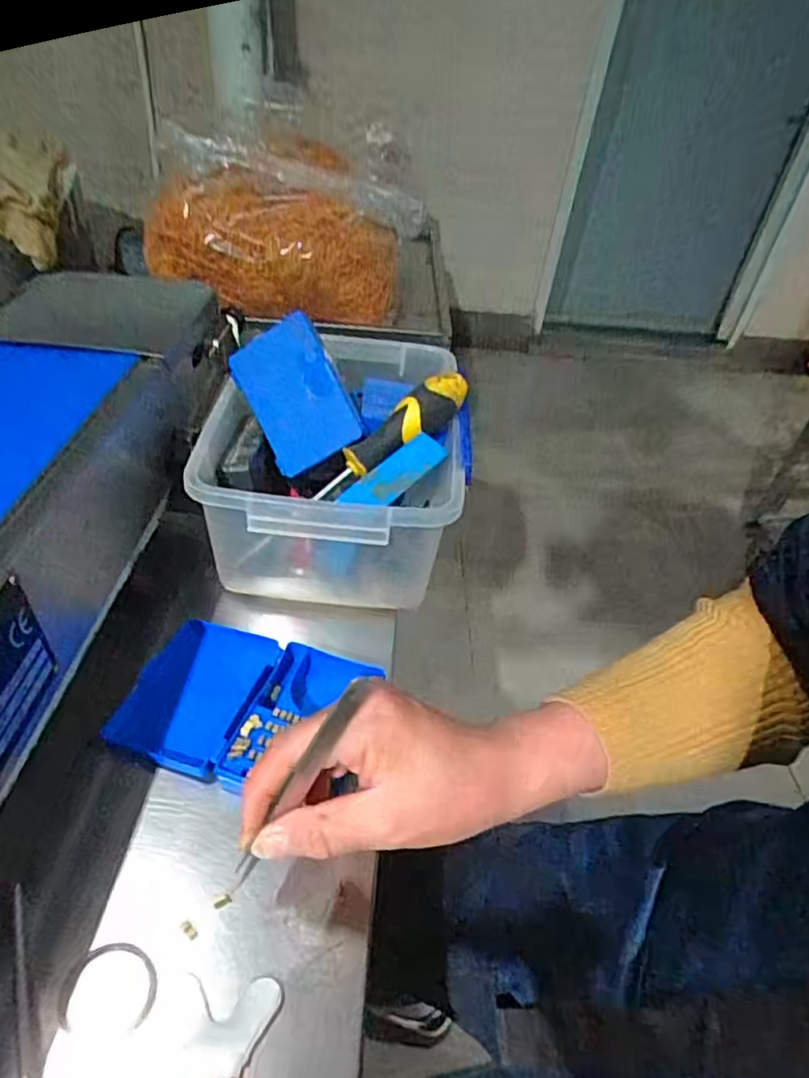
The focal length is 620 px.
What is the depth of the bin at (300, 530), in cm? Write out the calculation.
Endpoints: (182, 480), (465, 480)
Physical size ≈ 22.6 cm
Apparent size = 465 - 182 = 283 px
Distance = focal length · physical size / apparent size = 620 · 22.6 / 283 = 49.5 cm
